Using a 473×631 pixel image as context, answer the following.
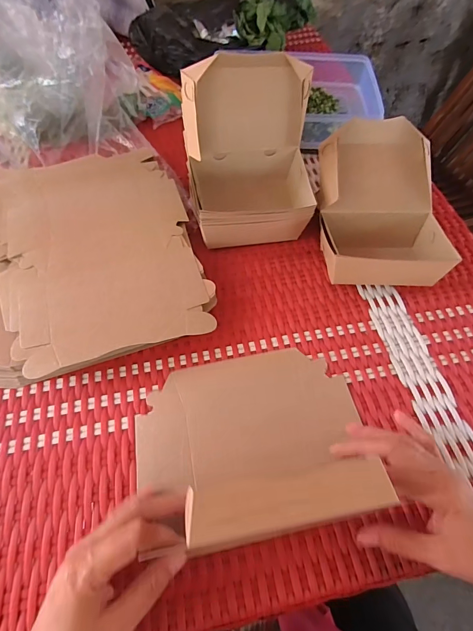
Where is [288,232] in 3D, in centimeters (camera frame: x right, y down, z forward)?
(6.8, -10.7, 46.9)

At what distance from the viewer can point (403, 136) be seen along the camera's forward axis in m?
0.442

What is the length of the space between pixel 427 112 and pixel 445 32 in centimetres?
26.5

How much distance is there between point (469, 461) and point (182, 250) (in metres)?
0.373

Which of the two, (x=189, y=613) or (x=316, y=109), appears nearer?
(x=189, y=613)

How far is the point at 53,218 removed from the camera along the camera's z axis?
1.531 feet

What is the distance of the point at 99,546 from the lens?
0.768 feet

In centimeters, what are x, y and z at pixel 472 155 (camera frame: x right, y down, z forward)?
(69.9, -47.4, 107.4)

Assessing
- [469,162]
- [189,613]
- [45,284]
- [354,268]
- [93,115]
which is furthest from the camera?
[469,162]

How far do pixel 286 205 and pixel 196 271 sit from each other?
0.169 meters

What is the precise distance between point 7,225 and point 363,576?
53.7 cm

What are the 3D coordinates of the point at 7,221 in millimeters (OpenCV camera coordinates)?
(-294, -121, 466)

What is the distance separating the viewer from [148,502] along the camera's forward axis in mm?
267

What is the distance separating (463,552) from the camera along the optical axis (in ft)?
0.846

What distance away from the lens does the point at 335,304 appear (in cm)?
44.0

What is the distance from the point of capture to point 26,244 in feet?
1.448

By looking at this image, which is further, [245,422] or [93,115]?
[93,115]

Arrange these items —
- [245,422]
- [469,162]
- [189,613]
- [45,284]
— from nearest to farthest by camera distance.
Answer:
[189,613] < [245,422] < [45,284] < [469,162]

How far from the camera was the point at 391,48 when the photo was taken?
3.934 ft

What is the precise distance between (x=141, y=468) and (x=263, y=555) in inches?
4.98

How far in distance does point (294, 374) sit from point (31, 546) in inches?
10.99

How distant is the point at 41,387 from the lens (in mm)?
380
